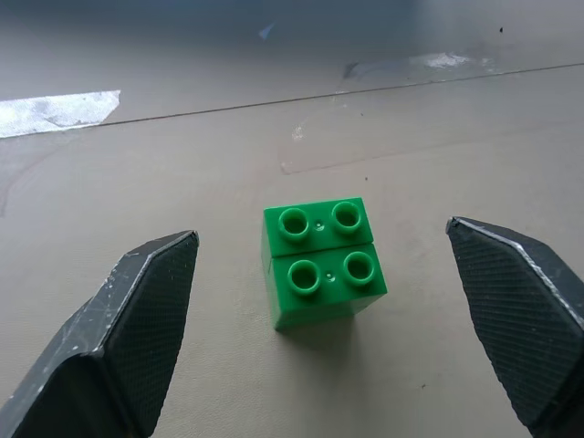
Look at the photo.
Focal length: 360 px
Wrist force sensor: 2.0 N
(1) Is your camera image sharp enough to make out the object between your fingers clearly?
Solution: Yes, fairly sharp
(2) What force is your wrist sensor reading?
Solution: 2.0 N
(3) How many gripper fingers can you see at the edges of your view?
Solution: Two fingers
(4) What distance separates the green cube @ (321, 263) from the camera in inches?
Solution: approx. 4.1 inches
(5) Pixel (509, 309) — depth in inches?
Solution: approx. 2.9 inches
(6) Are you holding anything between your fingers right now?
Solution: No, my fingers are open and not touching anything.
